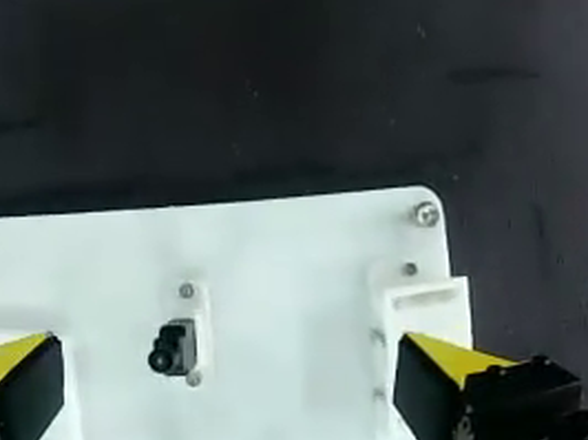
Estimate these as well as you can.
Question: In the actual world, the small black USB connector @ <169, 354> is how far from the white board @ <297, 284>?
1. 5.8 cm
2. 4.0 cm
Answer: 1. 5.8 cm

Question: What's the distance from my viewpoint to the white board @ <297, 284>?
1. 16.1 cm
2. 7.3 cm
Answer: 1. 16.1 cm

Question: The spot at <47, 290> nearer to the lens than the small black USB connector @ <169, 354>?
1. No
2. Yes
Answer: 1. No

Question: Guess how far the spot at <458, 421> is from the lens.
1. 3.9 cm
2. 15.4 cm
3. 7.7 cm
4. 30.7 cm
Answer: 3. 7.7 cm

